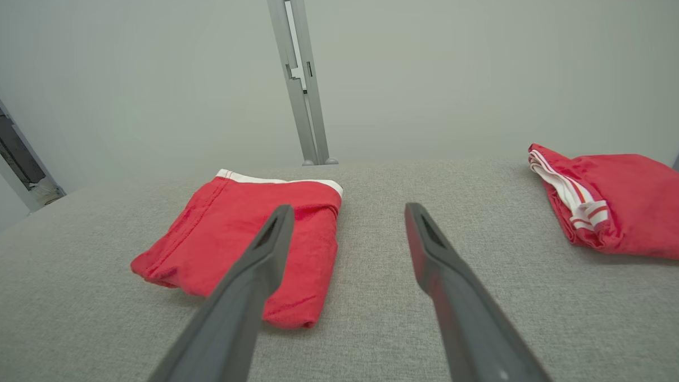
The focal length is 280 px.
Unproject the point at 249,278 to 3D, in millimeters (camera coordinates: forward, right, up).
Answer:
(76, -24, -24)

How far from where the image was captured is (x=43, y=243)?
0.381 meters

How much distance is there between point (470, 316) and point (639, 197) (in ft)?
1.029

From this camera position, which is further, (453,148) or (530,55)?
(453,148)

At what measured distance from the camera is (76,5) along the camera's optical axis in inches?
26.47

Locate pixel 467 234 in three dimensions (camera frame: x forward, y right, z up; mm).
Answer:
(276, 127, -43)

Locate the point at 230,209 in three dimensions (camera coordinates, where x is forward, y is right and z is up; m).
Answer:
(0.284, -0.110, -0.019)

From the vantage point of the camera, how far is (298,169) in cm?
47.8

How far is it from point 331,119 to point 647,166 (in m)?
0.605

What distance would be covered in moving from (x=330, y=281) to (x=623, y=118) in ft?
2.732

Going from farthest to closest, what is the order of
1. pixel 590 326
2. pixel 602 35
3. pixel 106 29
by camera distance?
pixel 106 29, pixel 602 35, pixel 590 326

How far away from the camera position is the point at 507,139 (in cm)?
70.7

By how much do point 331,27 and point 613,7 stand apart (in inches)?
23.16

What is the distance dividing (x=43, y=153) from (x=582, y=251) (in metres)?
1.452

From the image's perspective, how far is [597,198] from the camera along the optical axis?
0.263m

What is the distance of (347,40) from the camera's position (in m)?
0.645

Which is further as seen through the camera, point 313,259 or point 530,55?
point 530,55

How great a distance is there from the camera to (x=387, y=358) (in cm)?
18.9

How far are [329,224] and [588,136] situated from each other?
764 millimetres

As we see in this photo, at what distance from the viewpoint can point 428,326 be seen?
0.203m

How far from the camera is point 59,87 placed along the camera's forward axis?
799mm

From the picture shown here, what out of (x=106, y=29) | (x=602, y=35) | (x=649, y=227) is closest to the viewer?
(x=649, y=227)
